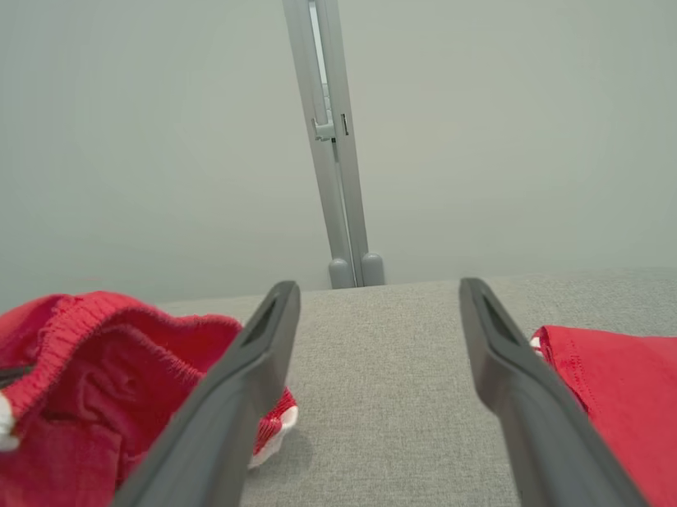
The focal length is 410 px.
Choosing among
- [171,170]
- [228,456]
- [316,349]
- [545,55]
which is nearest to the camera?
[228,456]

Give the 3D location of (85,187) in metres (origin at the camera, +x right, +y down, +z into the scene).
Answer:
(-0.426, -0.111, 0.700)

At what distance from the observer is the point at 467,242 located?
69.3 centimetres

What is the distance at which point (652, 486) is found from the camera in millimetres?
174

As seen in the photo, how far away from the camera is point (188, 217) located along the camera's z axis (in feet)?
2.339

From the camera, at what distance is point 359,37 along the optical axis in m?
0.589

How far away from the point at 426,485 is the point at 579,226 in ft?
1.959

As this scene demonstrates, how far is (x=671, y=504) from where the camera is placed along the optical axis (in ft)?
0.544

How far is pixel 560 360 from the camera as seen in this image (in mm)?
249

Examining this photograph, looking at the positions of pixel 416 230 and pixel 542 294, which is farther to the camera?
pixel 416 230

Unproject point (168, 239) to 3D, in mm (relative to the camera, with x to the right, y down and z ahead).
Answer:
(-300, -25, 731)

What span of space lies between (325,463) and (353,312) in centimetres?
16.0

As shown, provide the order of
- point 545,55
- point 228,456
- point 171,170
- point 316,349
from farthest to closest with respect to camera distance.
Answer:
1. point 171,170
2. point 545,55
3. point 316,349
4. point 228,456

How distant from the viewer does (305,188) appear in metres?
0.678

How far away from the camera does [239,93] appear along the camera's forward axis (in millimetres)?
625

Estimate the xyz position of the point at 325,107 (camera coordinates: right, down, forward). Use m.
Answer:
(-0.019, -0.225, 0.628)

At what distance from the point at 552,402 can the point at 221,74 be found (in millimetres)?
656

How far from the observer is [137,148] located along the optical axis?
668 millimetres

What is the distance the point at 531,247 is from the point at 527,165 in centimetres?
14.5

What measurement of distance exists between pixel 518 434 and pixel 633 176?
2.387 feet

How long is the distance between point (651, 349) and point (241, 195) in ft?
1.957

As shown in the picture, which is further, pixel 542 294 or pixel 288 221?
pixel 288 221

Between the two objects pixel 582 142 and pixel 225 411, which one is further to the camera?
pixel 582 142
